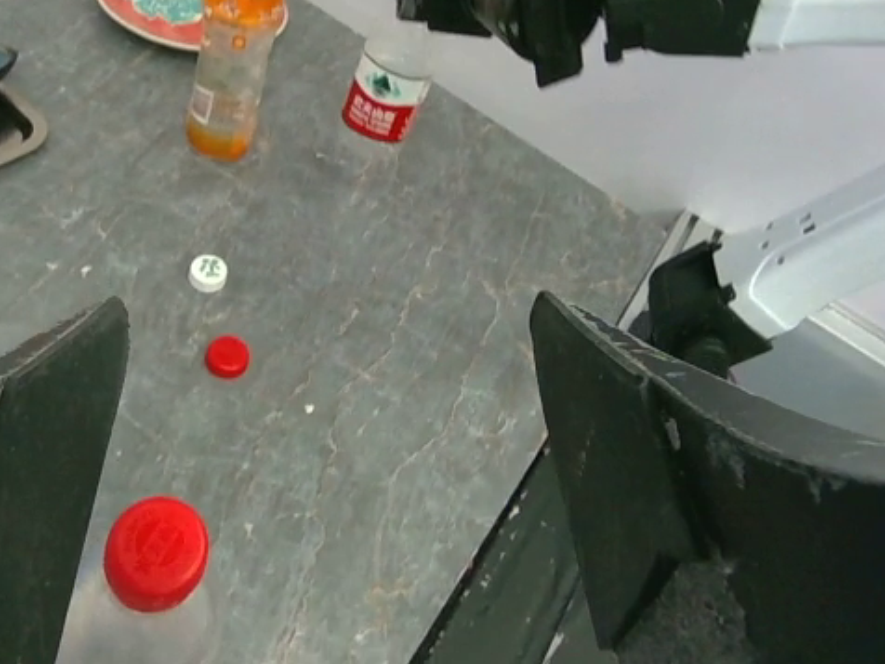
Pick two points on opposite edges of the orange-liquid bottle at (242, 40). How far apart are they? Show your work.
Actual size ~ 5.6 cm
Opposite edges: (203, 35), (271, 45)
Size in pixels = sqrt((271 - 203)**2 + (45 - 35)**2) = 69 px
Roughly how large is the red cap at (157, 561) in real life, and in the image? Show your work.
Actual size ~ 3.3 cm
Opposite edges: (157, 497), (157, 610)
Size in pixels = 610 - 497 = 113 px
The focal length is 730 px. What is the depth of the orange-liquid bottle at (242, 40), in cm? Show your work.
Depth = focal length * actual size / size in pixels = 730 * 5.6 / 69 = 59.2 cm
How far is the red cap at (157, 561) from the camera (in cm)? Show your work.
Depth = focal length * actual size / size in pixels = 730 * 3.3 / 113 = 21.3 cm
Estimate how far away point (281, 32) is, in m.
0.88
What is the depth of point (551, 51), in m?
0.41
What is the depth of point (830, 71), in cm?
69.4
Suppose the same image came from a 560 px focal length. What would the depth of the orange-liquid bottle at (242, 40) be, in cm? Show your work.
Depth = focal length * actual size / size in pixels = 560 * 5.6 / 69 = 45.4 cm
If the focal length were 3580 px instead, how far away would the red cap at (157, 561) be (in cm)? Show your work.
Depth = focal length * actual size / size in pixels = 3580 * 3.3 / 113 = 104.5 cm
